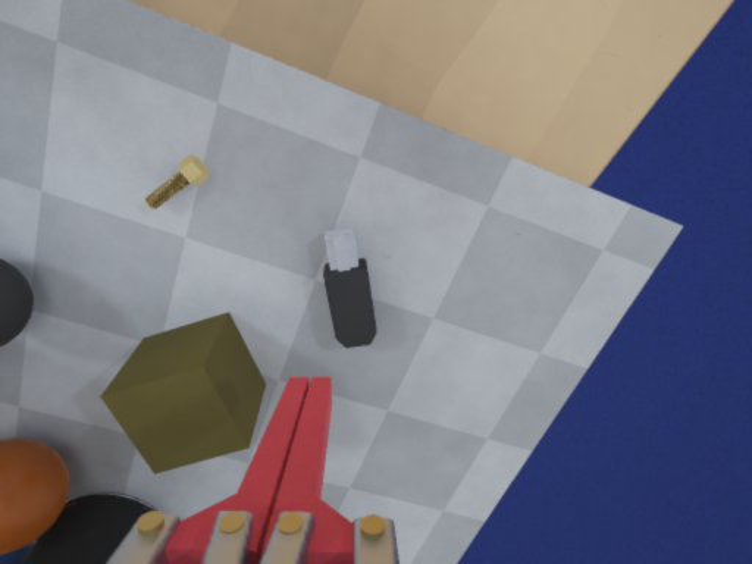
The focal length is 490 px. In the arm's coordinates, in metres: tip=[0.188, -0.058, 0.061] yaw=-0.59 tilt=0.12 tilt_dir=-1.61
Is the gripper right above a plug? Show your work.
Plug: pixel (348, 291)
Going straight down, the gripper lands at: (324, 283)
Gap right in the picture ~ 0.011 m
Gap up in the picture ~ 0.003 m
Picture right, in the arm's axes = (cos(yaw), sin(yaw)) = (cos(-0.59), sin(-0.59)) = (0.831, -0.556)
Picture up, in the arm's axes = (-sin(yaw), cos(yaw)) = (0.556, 0.831)
Move = gap right * picture right + gap up * picture up = 0.011 * (0.831, -0.556) + 0.003 * (0.556, 0.831) = (0.011, -0.004) m
Goal = tip + move = (0.188, -0.058) + (0.011, -0.004) = (0.199, -0.062) m
Length of the move = sqrt(0.011**2 + (-0.004)**2) = 0.012 m
Lined up (within 0.02 m)? 0.012 < 0.02, so yes
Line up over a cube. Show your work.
Cube: pixel (188, 394)
Going straight down, the gripper lands at: (324, 283)
Gap right in the picture ~ -0.050 m
Gap up in the picture ~ -0.025 m
Picture right, in the arm's axes = (cos(yaw), sin(yaw)) = (cos(-0.59), sin(-0.59)) = (0.831, -0.556)
Picture up, in the arm's axes = (-sin(yaw), cos(yaw)) = (0.556, 0.831)
Move = gap right * picture right + gap up * picture up = -0.050 * (0.831, -0.556) + (-0.025) * (0.556, 0.831) = (-0.055, 0.007) m
Goal = tip + move = (0.188, -0.058) + (-0.055, 0.007) = (0.133, -0.051) m
Length of the move = sqrt((-0.055)**2 + 0.007**2) = 0.055 m
Lined up already (within 0.02 m)? 0.055 >= 0.02, so no
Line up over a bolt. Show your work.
Bolt: pixel (179, 181)
Going straight down, the gripper lands at: (324, 283)
Gap right in the picture ~ -0.053 m
Gap up in the picture ~ 0.048 m
Picture right, in the arm's axes = (cos(yaw), sin(yaw)) = (cos(-0.59), sin(-0.59)) = (0.831, -0.556)
Picture up, in the arm's axes = (-sin(yaw), cos(yaw)) = (0.556, 0.831)
Move = gap right * picture right + gap up * picture up = -0.053 * (0.831, -0.556) + 0.048 * (0.556, 0.831) = (-0.017, 0.069) m
Goal = tip + move = (0.188, -0.058) + (-0.017, 0.069) = (0.171, 0.011) m
Length of the move = sqrt((-0.017)**2 + 0.069**2) = 0.071 m
Lined up already (within 0.02 m)? 0.071 >= 0.02, so no
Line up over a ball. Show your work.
Ball: pixel (30, 491)
Going straight down, the gripper lands at: (324, 283)
Gap right in the picture ~ -0.131 m
Gap up in the picture ~ -0.082 m
Picture right, in the arm's axes = (cos(yaw), sin(yaw)) = (cos(-0.59), sin(-0.59)) = (0.831, -0.556)
Picture up, in the arm's axes = (-sin(yaw), cos(yaw)) = (0.556, 0.831)
Move = gap right * picture right + gap up * picture up = -0.131 * (0.831, -0.556) + (-0.082) * (0.556, 0.831) = (-0.154, 0.005) m
Goal = tip + move = (0.188, -0.058) + (-0.154, 0.005) = (0.034, -0.053) m
Length of the move = sqrt((-0.154)**2 + 0.005**2) = 0.154 m
Lined up already (within 0.02 m)? 0.154 >= 0.02, so no
